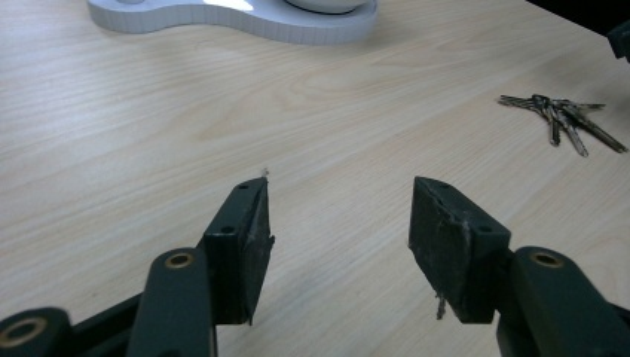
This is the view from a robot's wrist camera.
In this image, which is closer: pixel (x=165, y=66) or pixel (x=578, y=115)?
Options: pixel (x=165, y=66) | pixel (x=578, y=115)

pixel (x=165, y=66)

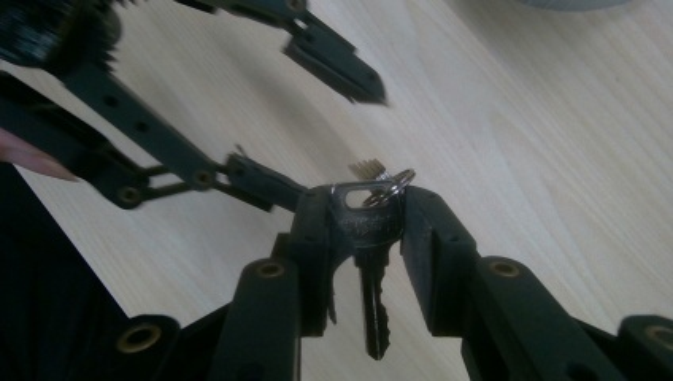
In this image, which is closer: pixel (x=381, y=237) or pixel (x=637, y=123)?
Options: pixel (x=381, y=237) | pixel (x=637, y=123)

pixel (x=381, y=237)

